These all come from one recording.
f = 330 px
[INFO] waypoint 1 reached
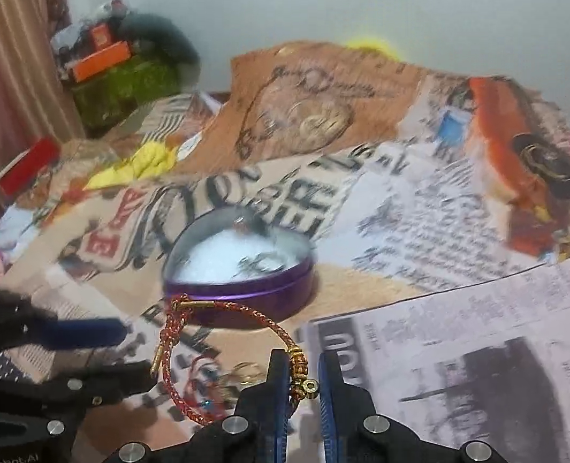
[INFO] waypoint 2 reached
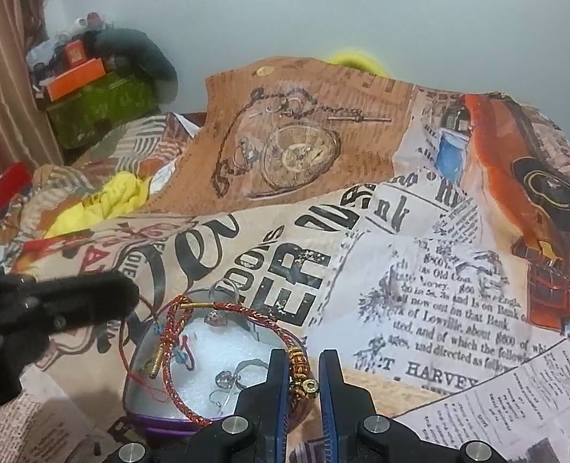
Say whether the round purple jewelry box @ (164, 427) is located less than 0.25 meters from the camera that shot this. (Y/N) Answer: Y
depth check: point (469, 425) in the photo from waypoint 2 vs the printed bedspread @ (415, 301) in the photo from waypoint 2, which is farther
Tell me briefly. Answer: Farther: the printed bedspread @ (415, 301) in the photo from waypoint 2
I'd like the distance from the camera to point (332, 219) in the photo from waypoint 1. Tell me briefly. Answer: Roughly 0.286 meters from the viewpoint.
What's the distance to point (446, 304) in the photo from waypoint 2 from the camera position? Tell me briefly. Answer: 0.206 meters.
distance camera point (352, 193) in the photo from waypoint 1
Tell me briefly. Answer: About 0.296 meters.
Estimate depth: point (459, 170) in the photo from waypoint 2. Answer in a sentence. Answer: It's about 0.446 meters away.
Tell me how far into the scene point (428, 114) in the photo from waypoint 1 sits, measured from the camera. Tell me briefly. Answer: About 0.491 meters.
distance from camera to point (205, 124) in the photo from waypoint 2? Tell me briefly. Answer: About 0.640 meters from the camera.
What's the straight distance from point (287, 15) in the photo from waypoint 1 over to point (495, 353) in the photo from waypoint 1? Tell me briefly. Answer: Straight line: 1.523 meters.
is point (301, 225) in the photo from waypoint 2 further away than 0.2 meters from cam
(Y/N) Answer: Y
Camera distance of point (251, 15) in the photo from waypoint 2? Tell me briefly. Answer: 1.214 meters or so.
